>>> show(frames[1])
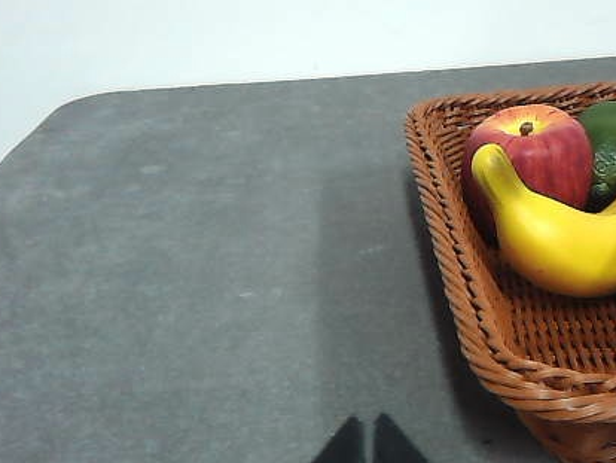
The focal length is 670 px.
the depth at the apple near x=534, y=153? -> 0.333 metres
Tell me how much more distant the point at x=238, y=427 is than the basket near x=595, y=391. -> 0.088 metres
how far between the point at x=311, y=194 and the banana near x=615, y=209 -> 0.216 metres
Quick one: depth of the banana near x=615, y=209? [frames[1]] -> 0.319 metres
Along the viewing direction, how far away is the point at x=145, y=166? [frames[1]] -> 0.549 metres
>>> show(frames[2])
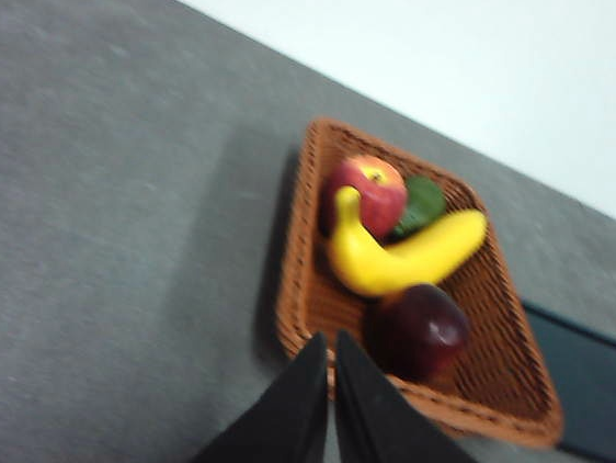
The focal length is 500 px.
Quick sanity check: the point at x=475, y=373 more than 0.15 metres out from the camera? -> Yes
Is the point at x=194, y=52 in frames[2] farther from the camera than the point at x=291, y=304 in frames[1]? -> Yes
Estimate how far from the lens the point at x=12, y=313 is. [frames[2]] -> 0.270 metres
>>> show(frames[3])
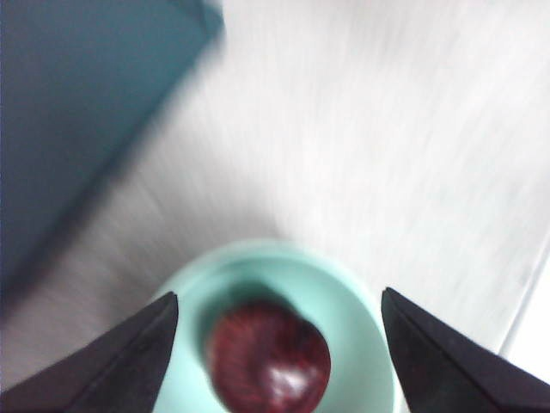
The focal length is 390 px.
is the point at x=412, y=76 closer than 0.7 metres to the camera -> Yes
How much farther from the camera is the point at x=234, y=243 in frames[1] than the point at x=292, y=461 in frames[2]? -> 0.351 metres
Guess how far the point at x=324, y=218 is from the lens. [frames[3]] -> 0.248 metres
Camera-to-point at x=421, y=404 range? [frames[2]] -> 0.268 metres
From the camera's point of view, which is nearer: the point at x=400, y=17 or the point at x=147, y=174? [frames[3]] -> The point at x=147, y=174
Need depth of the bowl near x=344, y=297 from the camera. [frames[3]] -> 0.203 metres
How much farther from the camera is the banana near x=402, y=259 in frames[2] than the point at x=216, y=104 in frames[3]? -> 0.123 metres
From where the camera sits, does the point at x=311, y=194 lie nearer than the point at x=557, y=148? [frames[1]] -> No
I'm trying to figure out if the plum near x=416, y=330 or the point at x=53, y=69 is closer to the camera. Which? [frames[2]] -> The plum near x=416, y=330
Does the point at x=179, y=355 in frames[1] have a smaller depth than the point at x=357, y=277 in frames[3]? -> No
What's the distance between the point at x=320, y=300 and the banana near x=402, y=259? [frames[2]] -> 0.070 metres
